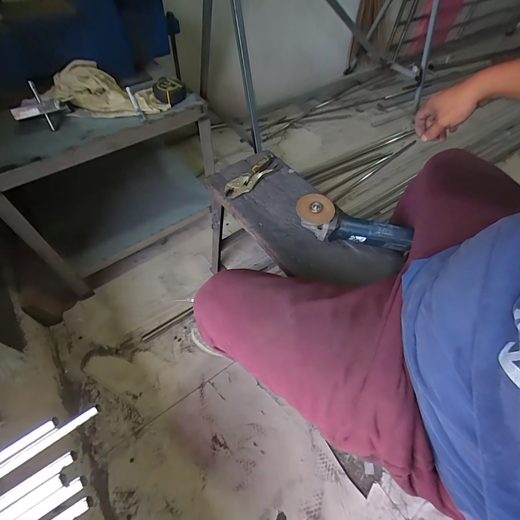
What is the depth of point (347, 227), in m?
0.685
